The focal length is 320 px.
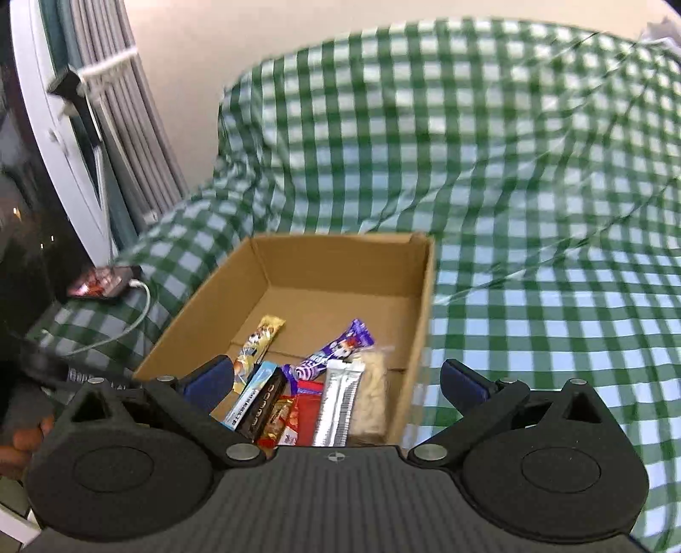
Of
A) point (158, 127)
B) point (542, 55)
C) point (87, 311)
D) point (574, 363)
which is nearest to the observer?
point (574, 363)

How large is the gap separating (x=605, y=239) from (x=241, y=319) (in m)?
0.664

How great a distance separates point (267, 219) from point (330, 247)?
279 mm

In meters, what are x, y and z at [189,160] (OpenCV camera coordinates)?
(-0.524, -0.440, 0.975)

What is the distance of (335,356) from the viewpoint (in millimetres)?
371

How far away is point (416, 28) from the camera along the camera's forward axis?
1.540ft

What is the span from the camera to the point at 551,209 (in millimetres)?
471

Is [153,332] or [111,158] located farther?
[111,158]

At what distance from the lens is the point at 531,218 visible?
486 mm

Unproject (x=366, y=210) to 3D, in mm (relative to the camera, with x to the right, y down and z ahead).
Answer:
(58, -153, 637)

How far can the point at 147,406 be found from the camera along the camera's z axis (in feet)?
0.250

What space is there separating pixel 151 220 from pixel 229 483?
0.947m

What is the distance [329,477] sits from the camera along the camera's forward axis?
0.163 ft

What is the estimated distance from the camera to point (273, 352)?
41.9 centimetres

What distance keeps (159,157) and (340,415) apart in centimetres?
103.0

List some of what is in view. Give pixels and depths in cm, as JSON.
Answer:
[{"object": "yellow bar", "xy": [259, 345], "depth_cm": 40.1}, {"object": "light blue stick", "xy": [251, 393], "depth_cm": 34.3}, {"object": "phone", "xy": [104, 287], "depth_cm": 38.6}, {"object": "silver packet", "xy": [338, 400], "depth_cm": 30.3}, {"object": "open cardboard box", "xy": [199, 314], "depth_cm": 38.9}, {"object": "purple bar", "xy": [336, 350], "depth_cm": 37.3}]

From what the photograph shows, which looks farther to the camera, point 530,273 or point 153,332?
point 530,273

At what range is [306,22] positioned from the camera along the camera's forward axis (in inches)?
23.06
